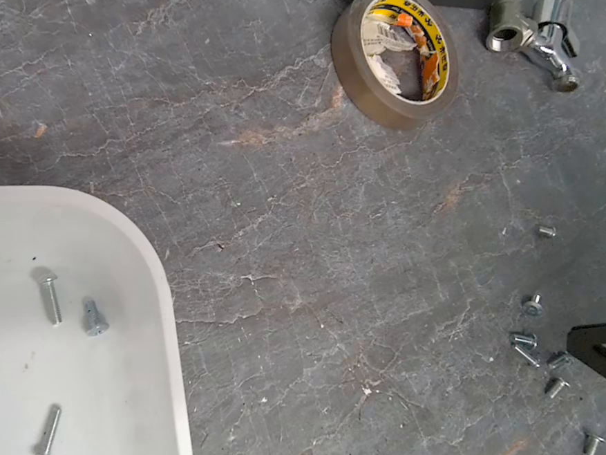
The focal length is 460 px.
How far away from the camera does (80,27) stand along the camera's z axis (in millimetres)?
251

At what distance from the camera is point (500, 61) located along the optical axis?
446 millimetres

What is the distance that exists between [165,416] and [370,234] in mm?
192

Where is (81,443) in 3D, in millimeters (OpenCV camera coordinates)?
(-107, 98, 203)

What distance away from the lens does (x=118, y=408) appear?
214 millimetres

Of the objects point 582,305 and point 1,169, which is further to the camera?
point 582,305

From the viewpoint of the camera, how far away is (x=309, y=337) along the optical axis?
0.938 feet

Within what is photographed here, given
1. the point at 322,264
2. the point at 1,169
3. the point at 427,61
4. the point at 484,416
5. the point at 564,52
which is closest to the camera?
the point at 1,169

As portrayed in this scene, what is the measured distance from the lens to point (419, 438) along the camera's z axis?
312 mm

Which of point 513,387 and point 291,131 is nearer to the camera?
point 291,131

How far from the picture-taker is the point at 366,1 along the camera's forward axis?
34.6 cm

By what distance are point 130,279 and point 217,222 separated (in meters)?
0.083

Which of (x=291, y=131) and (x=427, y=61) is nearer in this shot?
(x=291, y=131)

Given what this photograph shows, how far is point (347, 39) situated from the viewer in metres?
0.332

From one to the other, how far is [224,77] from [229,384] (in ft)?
0.580

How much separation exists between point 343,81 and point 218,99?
9.8cm

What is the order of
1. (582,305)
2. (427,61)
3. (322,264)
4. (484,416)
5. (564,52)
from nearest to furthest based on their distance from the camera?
(322,264), (484,416), (427,61), (582,305), (564,52)

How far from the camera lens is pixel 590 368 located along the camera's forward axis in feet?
1.354

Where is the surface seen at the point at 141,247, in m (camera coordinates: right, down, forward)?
(-0.066, 0.008, 0.178)

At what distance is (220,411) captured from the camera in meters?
0.245

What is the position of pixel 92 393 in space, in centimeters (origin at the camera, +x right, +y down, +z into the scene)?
(-10.4, 7.7, 21.0)

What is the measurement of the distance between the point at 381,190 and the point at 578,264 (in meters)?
0.198

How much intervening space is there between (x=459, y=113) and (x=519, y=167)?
6.8 centimetres
